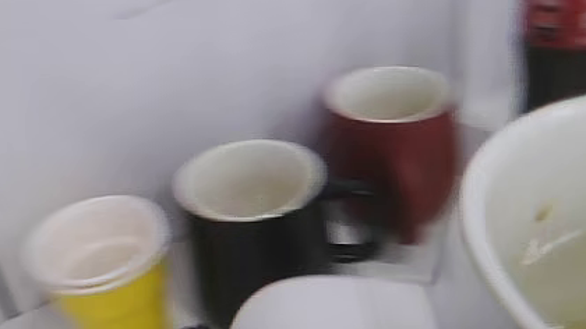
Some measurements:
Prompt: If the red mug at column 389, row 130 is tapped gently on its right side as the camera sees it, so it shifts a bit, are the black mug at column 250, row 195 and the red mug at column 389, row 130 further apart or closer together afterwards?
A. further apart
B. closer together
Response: B

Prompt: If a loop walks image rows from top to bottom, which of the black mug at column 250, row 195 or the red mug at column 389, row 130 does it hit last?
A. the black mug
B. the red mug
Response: A

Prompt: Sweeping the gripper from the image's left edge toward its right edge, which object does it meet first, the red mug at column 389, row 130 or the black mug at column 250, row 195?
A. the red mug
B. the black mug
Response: B

